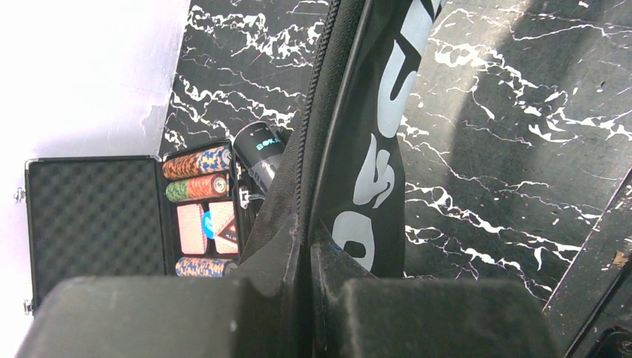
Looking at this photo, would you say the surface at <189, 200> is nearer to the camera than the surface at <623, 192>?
no
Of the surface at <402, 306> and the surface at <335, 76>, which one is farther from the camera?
the surface at <335, 76>
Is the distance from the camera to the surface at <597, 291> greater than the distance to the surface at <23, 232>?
no
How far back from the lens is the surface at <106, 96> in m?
0.589 m
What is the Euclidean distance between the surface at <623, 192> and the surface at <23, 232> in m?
0.850 m
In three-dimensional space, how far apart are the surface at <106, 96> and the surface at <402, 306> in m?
0.698 m
